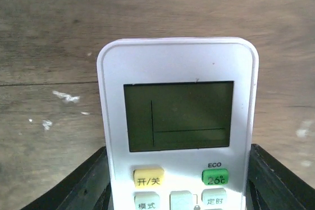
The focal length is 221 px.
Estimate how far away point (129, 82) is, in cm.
7.0
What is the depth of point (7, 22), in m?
0.115
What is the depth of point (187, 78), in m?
0.072
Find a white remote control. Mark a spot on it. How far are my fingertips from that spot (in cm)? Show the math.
Where the fingertips would meet: at (179, 158), depth ≈ 9.5 cm
White remote control: at (178, 127), depth ≈ 7.5 cm
Ahead = object depth − fingertip depth = 7.5 − 9.5 = -2.0 cm
Right of the fingertips ≈ 0.0 cm
Down from the fingertips ≈ -1.8 cm
Straight-line distance = √(ahead² + right² + down²) = √((-2.0)² + 0.0² + (-1.8)²) = 2.7 cm
